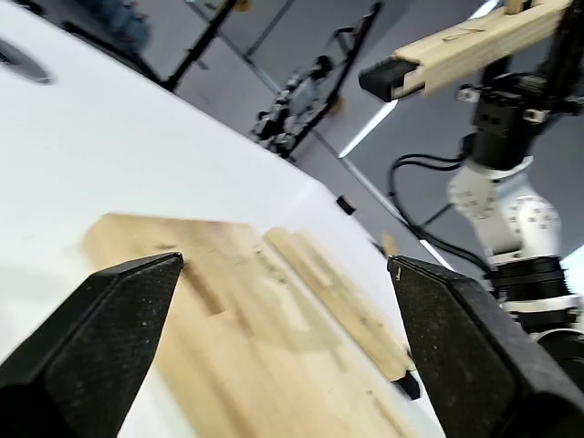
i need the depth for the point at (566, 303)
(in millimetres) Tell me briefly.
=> The distance between the lens and the point at (566, 303) is 268 millimetres.
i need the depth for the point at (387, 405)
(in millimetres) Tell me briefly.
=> The distance between the lens and the point at (387, 405) is 226 millimetres.
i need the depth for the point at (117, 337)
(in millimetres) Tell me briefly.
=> The distance between the lens and the point at (117, 337) is 64 millimetres.
